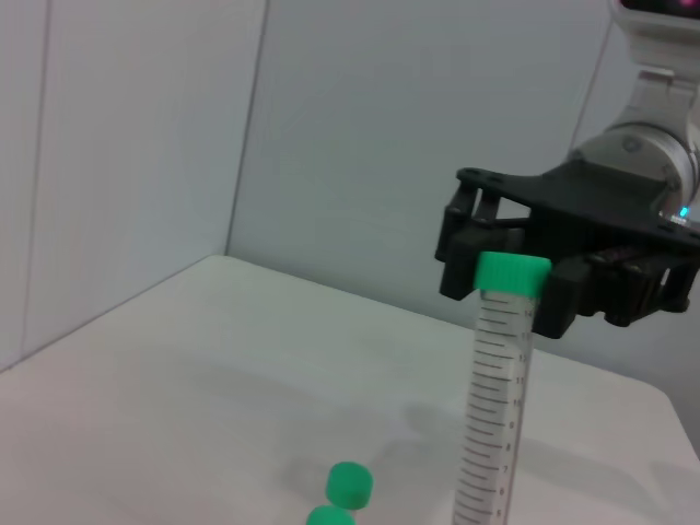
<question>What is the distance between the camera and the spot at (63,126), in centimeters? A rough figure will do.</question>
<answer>51 centimeters.</answer>
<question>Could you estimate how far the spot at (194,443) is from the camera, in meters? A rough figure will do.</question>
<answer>0.50 meters.</answer>
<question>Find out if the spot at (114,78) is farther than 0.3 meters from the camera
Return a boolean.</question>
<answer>True</answer>
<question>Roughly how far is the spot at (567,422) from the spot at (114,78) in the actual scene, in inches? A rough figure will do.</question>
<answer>21 inches.</answer>
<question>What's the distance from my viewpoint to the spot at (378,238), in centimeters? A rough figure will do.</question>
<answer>86 centimeters.</answer>
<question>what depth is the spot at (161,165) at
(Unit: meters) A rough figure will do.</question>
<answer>0.67 meters.</answer>
